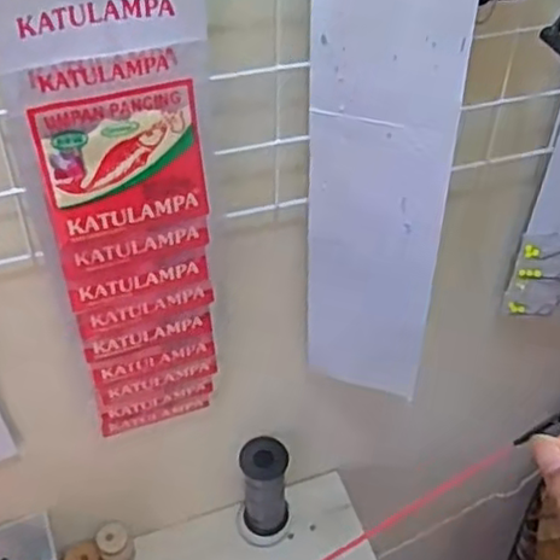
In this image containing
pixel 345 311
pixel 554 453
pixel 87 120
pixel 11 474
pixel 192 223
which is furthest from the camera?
pixel 11 474

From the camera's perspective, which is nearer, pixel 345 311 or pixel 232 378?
pixel 345 311

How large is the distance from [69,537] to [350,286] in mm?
411

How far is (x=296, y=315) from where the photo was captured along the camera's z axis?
68.9cm

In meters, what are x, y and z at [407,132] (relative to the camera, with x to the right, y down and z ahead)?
(0.084, -0.098, 0.503)

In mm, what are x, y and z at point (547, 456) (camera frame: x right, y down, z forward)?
(109, 72, 318)

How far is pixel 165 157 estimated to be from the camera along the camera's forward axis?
48.8 cm

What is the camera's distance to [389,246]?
56.8 cm

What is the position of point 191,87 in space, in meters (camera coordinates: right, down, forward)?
(-0.055, -0.119, 0.469)

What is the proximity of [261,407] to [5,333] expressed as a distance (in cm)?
27.3

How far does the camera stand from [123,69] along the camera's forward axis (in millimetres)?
448

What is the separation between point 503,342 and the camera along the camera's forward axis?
929 millimetres

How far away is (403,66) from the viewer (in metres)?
0.473

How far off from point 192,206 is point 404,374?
259 millimetres

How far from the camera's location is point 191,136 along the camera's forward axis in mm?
487

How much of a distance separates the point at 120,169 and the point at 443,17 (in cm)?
21.9

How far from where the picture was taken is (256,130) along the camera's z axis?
1.791 feet

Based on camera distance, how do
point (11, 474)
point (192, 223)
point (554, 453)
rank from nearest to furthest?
point (554, 453) < point (192, 223) < point (11, 474)

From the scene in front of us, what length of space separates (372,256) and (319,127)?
0.113 metres

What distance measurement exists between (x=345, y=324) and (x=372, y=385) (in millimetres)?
75

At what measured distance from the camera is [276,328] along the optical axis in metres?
0.699

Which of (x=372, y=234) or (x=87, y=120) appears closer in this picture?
(x=87, y=120)
